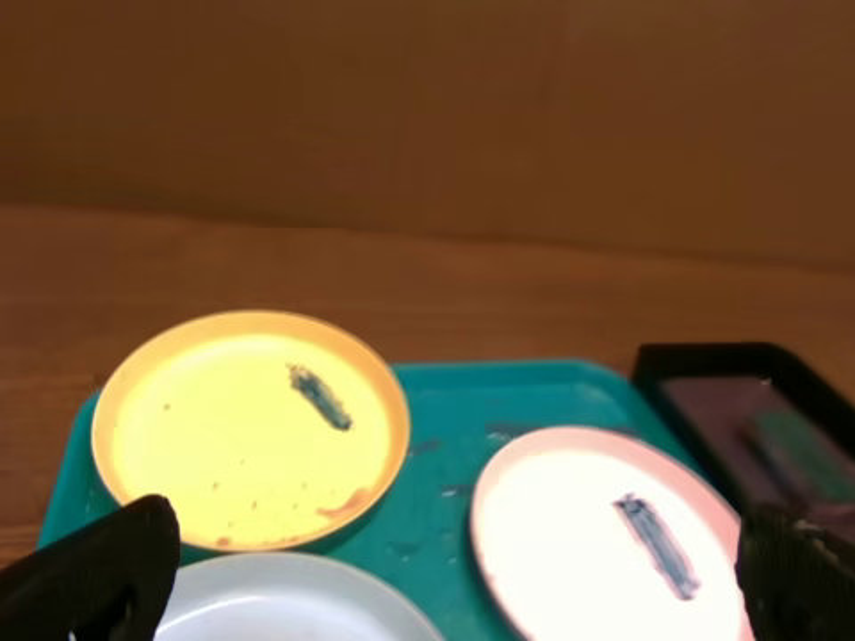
Only counting the approach direction, the white plate located at (x=581, y=586) is forward of the fingertip plane by 165 mm.
Only counting the approach direction, the yellow-green plate located at (x=212, y=437) is forward of the fingertip plane by 221 mm.
Seen from the wrist camera, the white plate located at (x=581, y=586) is offset from the fingertips by 73 mm to the right.
I need to move sideways to line up with the yellow-green plate located at (x=212, y=437), and the move is 153 mm to the left.
From the hand camera's perspective, the white plate located at (x=581, y=586) is offset from the gripper centerline by 217 mm down.
